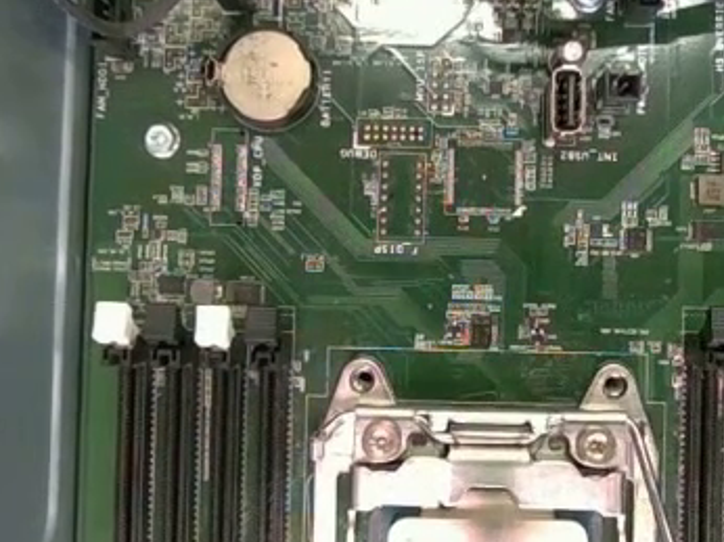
**Question:** Guess how far the motherboard at column 473, row 224 is from the lens. (in mm) Digits only.
**Answer:** 184

**Question:** More than 300 millimetres between the camera and the point at column 15, row 204? Answer yes or no.
**Answer:** no

**Question:** How far is the point at column 448, row 287 from me, looking through this camera (mm)? Digits only.
**Answer:** 184

**Question:** I'd like the distance from the camera to the point at column 36, row 201. (in mm) Digits only.
**Answer:** 176

**Question:** Checking: how far is the point at column 17, row 130 from my camera right now (mm)? Digits only.
**Answer:** 168

**Question:** what depth is the point at column 593, row 427 at
(in mm) Digits only.
**Answer:** 176

**Question:** How far off is the point at column 509, row 490 from whoever took this picture (mm)? Digits only.
**Answer:** 176

**Question:** How far does the camera sit from the point at column 480, row 503 (mm)? Digits only.
**Answer:** 177

